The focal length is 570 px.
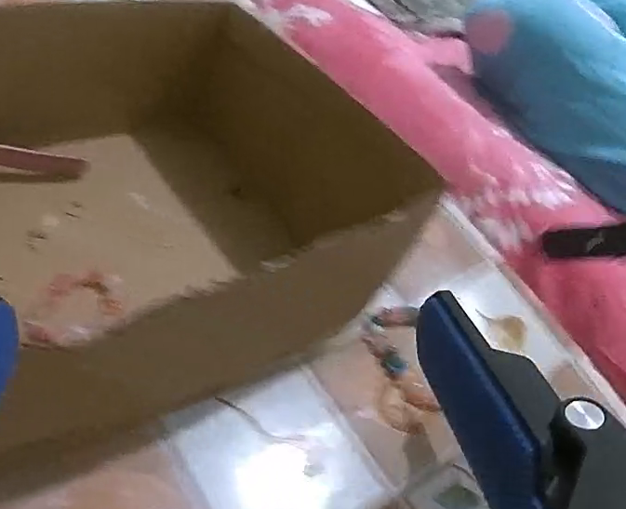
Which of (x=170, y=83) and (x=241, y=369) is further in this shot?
(x=170, y=83)

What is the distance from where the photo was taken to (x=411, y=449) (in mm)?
319

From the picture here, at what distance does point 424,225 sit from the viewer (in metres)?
0.32

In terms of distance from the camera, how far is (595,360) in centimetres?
45.2

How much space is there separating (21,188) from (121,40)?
12.1 cm

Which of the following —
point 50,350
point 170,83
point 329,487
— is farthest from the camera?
point 170,83

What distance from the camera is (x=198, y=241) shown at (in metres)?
0.37

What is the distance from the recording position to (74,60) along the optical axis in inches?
13.18

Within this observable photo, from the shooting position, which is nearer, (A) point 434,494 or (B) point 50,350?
(B) point 50,350

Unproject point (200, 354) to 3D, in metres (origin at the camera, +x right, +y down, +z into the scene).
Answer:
(-0.047, 0.043, 0.240)

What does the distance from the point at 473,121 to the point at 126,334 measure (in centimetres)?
50.1

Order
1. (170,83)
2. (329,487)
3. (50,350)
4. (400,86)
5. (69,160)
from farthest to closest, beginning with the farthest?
1. (400,86)
2. (170,83)
3. (69,160)
4. (329,487)
5. (50,350)

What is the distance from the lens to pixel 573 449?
3.07 inches

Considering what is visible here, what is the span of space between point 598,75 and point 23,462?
0.64 metres

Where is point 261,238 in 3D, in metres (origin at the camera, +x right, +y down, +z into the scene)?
(-0.035, -0.011, 0.390)

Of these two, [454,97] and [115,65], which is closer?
[115,65]

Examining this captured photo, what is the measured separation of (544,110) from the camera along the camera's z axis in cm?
61.0

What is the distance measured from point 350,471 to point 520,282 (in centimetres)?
23.5

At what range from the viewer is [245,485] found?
267mm

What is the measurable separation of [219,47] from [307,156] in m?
0.11

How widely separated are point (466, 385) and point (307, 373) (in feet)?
0.78

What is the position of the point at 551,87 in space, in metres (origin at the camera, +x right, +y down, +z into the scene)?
(0.279, -0.177, 0.598)

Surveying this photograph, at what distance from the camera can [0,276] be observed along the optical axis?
283 millimetres
